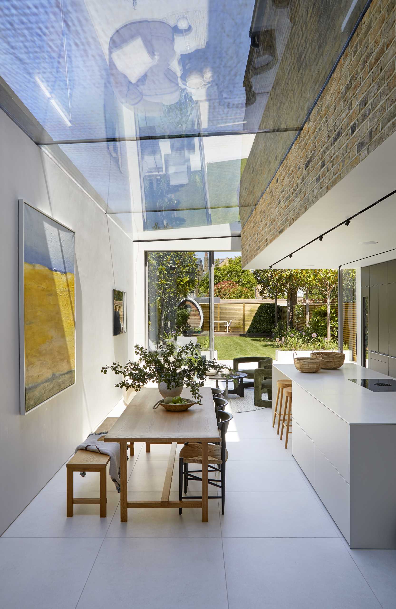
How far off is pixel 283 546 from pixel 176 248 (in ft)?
24.9

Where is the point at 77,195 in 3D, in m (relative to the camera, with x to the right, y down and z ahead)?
(-1.42, -1.28, 4.82)

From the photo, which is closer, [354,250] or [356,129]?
[356,129]

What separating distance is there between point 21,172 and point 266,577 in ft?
11.1

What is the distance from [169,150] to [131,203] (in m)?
1.98

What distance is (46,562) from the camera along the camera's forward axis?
259 cm

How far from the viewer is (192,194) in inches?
231

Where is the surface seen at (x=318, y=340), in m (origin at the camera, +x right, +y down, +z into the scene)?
(3.48, 1.03, 11.84)

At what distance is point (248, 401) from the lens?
714 centimetres

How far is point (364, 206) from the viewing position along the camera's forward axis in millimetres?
3330

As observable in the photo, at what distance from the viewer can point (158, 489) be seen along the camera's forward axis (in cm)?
365

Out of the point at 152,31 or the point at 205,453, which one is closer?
the point at 152,31

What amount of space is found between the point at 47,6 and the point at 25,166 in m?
1.57

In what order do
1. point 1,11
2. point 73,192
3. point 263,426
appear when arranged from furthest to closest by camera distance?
point 263,426 → point 73,192 → point 1,11

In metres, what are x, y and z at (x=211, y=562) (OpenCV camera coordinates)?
(0.09, 1.64, 2.60)

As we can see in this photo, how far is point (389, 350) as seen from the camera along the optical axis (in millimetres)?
6812

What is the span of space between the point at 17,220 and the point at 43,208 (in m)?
0.62

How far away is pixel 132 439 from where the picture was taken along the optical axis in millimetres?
2990

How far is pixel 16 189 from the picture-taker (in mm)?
3219

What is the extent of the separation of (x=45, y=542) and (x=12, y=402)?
992mm

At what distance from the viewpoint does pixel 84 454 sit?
341cm

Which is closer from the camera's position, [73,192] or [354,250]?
[73,192]

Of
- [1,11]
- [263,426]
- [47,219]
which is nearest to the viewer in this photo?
[1,11]
